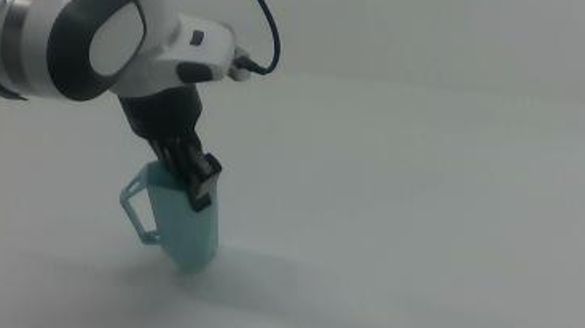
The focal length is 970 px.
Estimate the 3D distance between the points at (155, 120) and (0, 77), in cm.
17.1
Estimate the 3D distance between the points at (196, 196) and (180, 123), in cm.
11.5
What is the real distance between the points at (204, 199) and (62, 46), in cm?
31.6
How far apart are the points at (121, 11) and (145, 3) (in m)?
0.055
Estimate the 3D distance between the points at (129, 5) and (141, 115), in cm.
14.8
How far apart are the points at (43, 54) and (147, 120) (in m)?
0.180
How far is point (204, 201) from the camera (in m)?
1.022
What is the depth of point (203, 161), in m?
0.940
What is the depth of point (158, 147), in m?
0.978
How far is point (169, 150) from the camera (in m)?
0.954
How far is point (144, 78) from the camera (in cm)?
87.2
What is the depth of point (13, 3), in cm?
76.9
